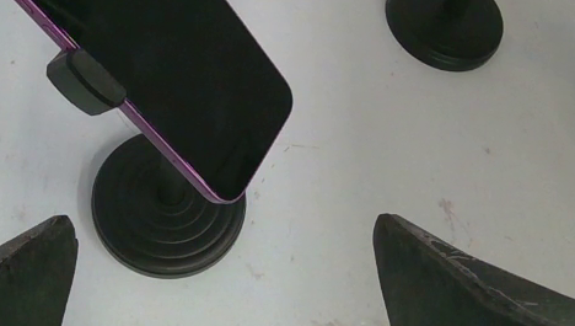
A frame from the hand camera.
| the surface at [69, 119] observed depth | 393 millimetres. |
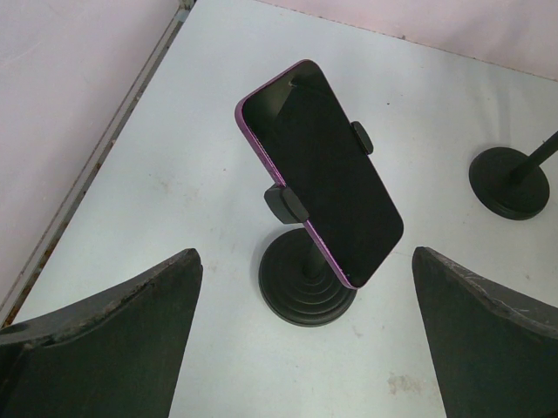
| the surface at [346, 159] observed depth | 251 millimetres. |
